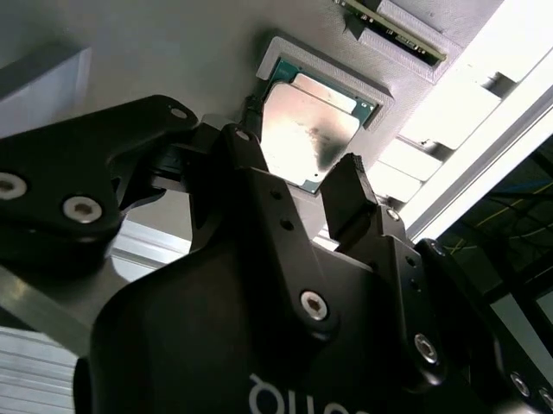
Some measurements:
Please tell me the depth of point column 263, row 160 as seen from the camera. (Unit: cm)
The camera sees point column 263, row 160 at a depth of 10.9 cm.
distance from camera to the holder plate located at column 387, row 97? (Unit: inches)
Measured from the camera, the holder plate located at column 387, row 97 is 5.7 in away.
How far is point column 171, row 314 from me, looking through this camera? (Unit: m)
Seen from the camera, point column 171, row 314 lies at a depth of 0.061 m.
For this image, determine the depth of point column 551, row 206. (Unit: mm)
The distance from the camera to point column 551, row 206 is 1206 mm.
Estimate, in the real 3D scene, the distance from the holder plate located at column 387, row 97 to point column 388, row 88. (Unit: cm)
The distance of the holder plate located at column 387, row 97 from point column 388, row 88 is about 1.0 cm.
